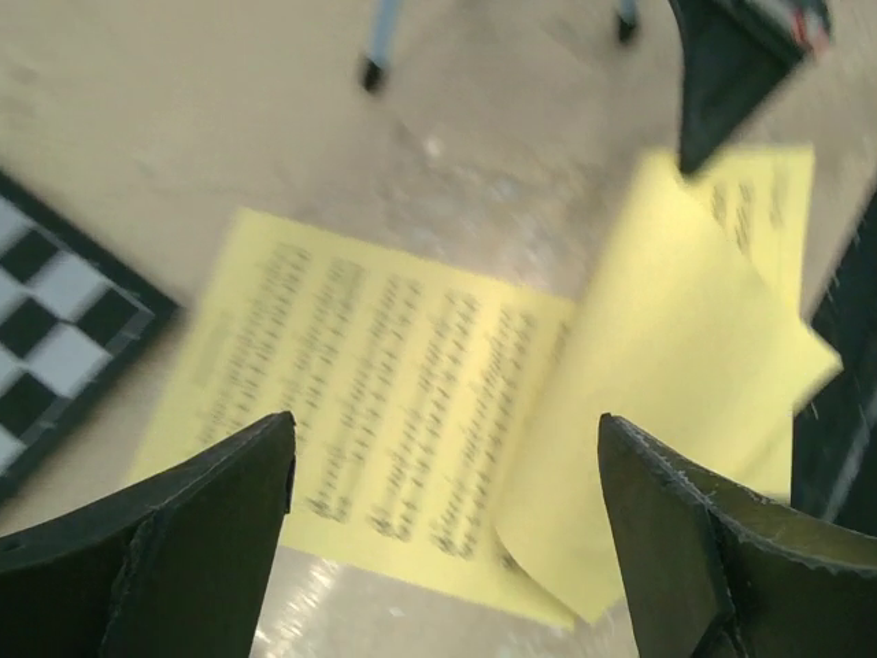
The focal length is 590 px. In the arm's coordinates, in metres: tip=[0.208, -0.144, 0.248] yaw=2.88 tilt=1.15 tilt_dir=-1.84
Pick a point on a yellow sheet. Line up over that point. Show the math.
Yellow sheet: at (348, 332)
Spot straight below the gripper: (453, 484)
Error right in the image ≈ -0.073 m
Error up in the image ≈ 0.100 m
Image right, in the arm's axes = (cos(yaw), sin(yaw)) = (cos(2.88), sin(2.88)) = (-0.966, 0.259)
Image up, in the arm's axes = (-sin(yaw), cos(yaw)) = (-0.259, -0.966)
Move = error right * image right + error up * image up = -0.073 * (-0.966, 0.259) + 0.100 * (-0.259, -0.966) = (0.045, -0.116) m
Target = tip + move = (0.208, -0.144) + (0.045, -0.116) = (0.253, -0.260) m
Distance to move = sqrt(0.045^2 + (-0.116)^2) = 0.124 m
Lined up before the move (within 0.02 m)? 0.124 >= 0.02, so no
